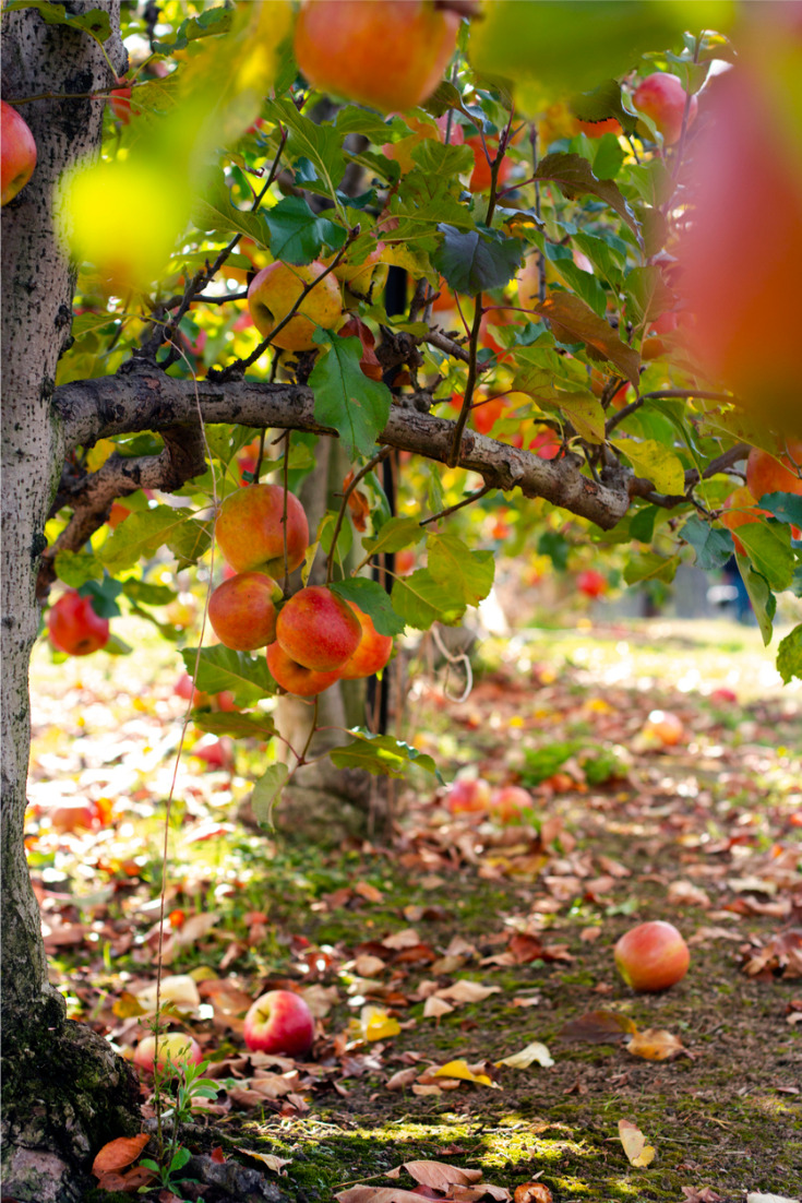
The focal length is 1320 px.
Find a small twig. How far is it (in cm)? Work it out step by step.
Position in the image: (344, 508)
Opposite edges: (327, 584), (385, 447)
Apparent size = sqrt((385 - 327)^2 + (584 - 447)^2) = 149 px
Actual size ≈ 13.4 cm
Distance = focal length * actual size / apparent size = 1320 * 13.4 / 149 = 118.7 cm
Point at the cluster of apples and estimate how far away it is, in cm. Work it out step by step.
Position in the image: (294, 622)
Opposite edges: (226, 499), (337, 680)
Apparent size = sqrt((337 - 226)^2 + (680 - 499)^2) = 212 px
Actual size ≈ 18.1 cm
Distance = focal length * actual size / apparent size = 1320 * 18.1 / 212 = 112.7 cm
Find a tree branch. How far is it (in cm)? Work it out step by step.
Position in the image: (298, 413)
Opposite edges: (58, 389), (625, 485)
Apparent size = sqrt((625 - 58)^2 + (485 - 389)^2) = 575 px
Actual size ≈ 48.9 cm
Distance = focal length * actual size / apparent size = 1320 * 48.9 / 575 = 112.3 cm
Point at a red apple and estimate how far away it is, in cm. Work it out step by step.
Position in the image: (262, 529)
Opposite edges: (222, 505), (303, 556)
Apparent size = sqrt((303 - 222)^2 + (556 - 505)^2) = 96 px
Actual size ≈ 8.6 cm
Distance = focal length * actual size / apparent size = 1320 * 8.6 / 96 = 118.2 cm
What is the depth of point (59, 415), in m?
1.044
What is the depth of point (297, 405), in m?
1.118
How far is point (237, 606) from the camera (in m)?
1.110
